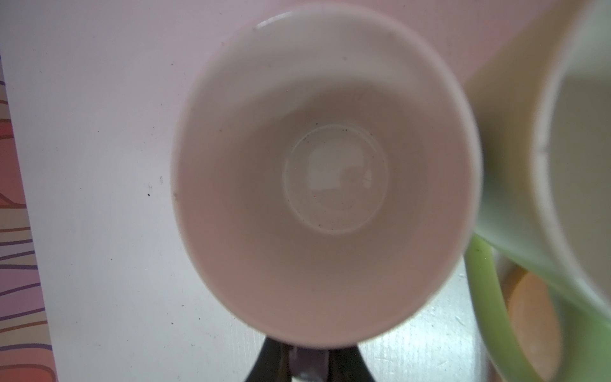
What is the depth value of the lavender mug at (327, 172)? ~13.6 cm
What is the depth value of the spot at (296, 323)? ~6.6 cm
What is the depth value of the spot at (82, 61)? ~18.6 cm
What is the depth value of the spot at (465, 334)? ~14.4 cm
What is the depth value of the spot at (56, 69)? ~19.3 cm
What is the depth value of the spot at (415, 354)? ~15.3 cm
